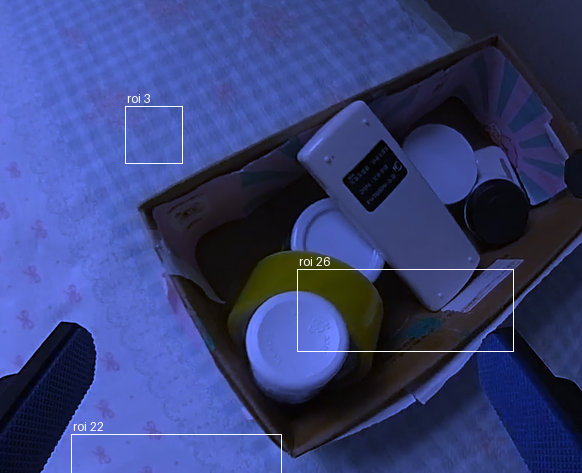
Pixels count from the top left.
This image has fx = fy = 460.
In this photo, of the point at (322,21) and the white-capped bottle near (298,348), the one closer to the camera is the white-capped bottle near (298,348).
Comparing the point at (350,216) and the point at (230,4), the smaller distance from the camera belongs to the point at (350,216).
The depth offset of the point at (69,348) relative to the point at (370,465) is -0.230 m.
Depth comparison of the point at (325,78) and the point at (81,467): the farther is the point at (325,78).
